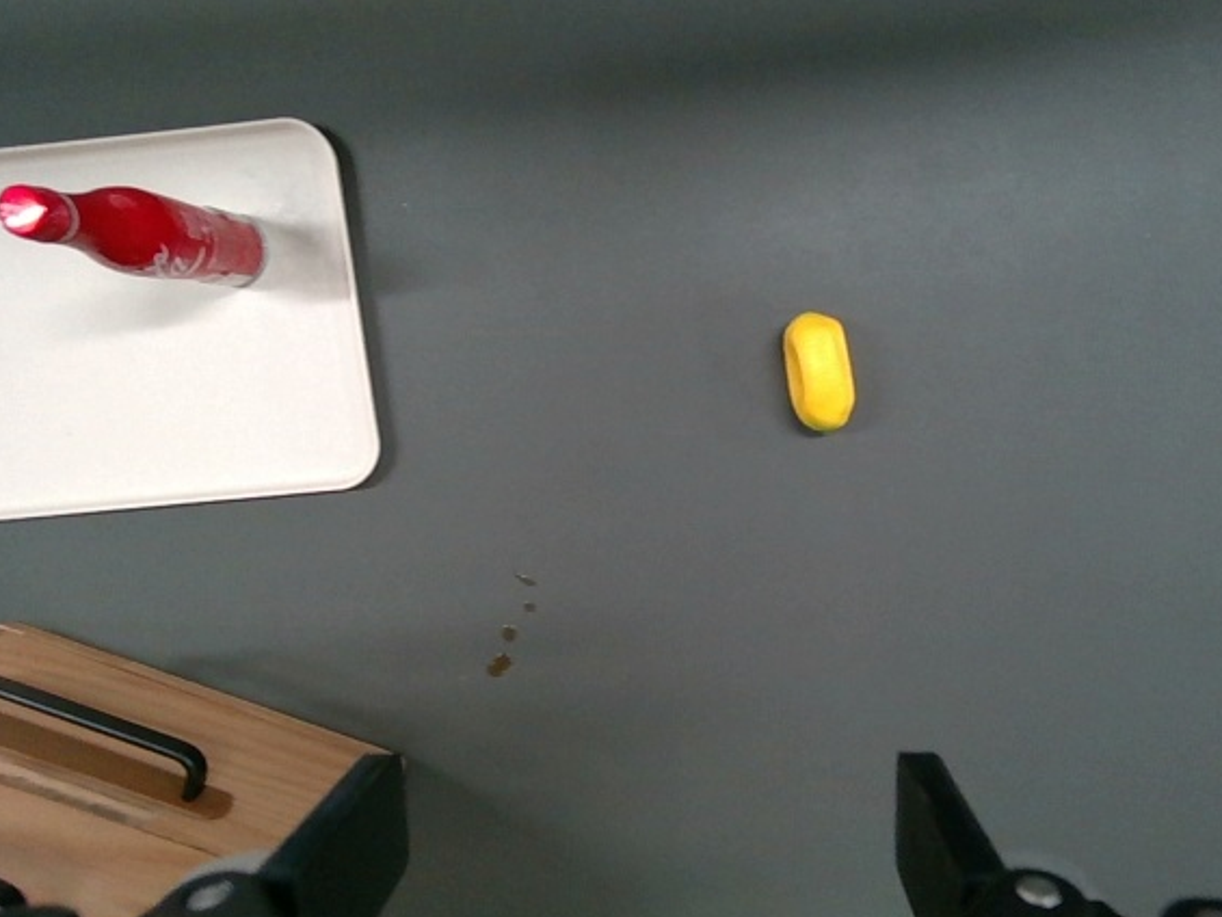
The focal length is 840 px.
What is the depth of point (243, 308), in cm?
61.0
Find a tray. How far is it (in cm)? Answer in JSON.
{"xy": [187, 394], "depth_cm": 62.2}
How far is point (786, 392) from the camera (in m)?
0.611
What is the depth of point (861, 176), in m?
0.586
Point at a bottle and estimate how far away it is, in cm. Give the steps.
Location: (141, 234)
Endpoints: (120, 272), (142, 190)
Size in the image = sqrt((142 - 120)^2 + (272 - 190)^2) = 85 px
Real size: about 5.0 cm
Depth = focal length * real size / size in the image = 840 * 5.0 / 85 = 49.4 cm
